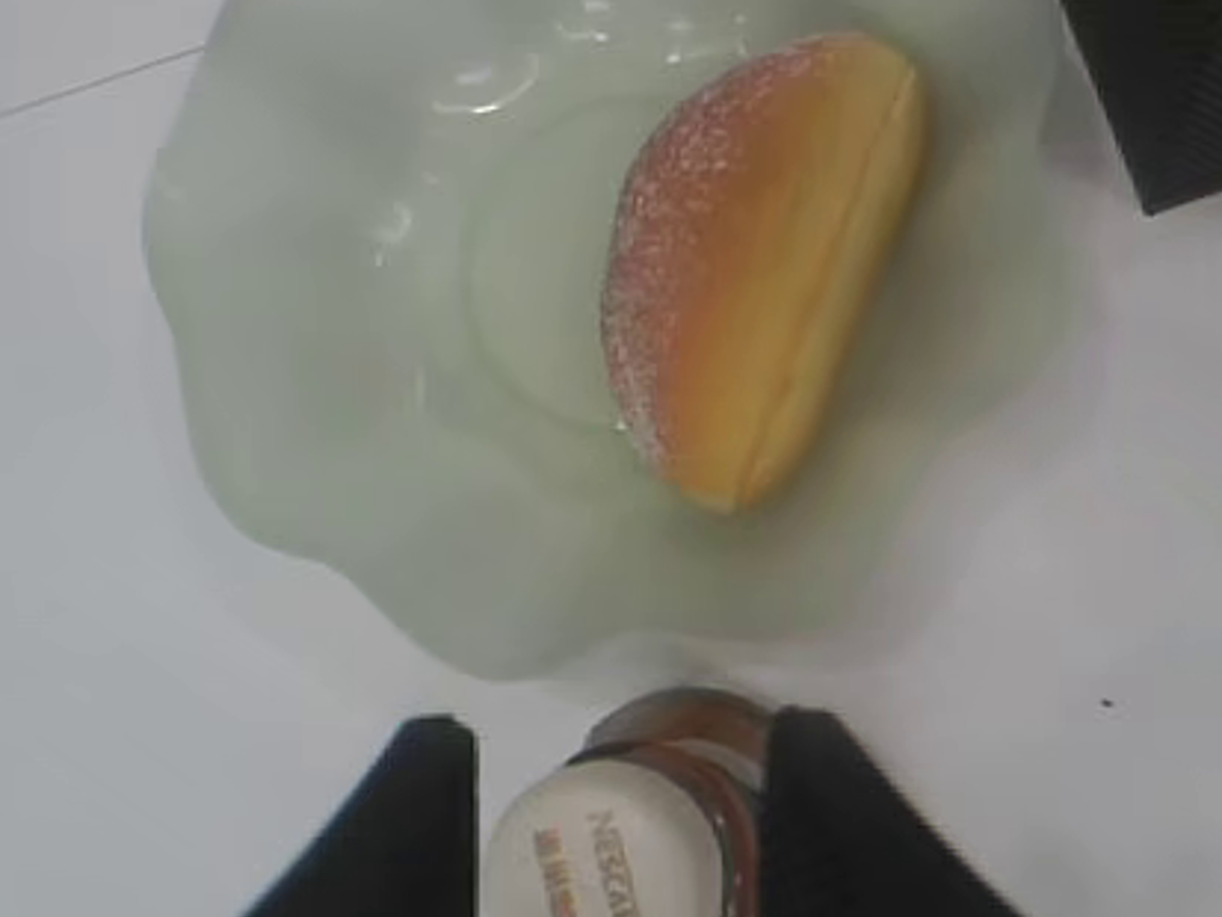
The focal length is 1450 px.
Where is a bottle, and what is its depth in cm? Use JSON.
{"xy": [622, 862], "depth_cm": 19.2}
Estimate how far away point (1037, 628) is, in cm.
34.4
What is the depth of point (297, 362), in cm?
36.3
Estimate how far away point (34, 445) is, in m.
0.42
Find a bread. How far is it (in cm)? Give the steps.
Position in the image: (767, 196)
Opposite edges: (654, 465), (833, 36)
Size in pixels = sqrt((833 - 654)**2 + (465 - 36)**2) = 465 px
Physical size ~ 10.6 cm
Depth = focal length * physical size / size in pixels = 1450 * 10.6 / 465 = 33.1 cm
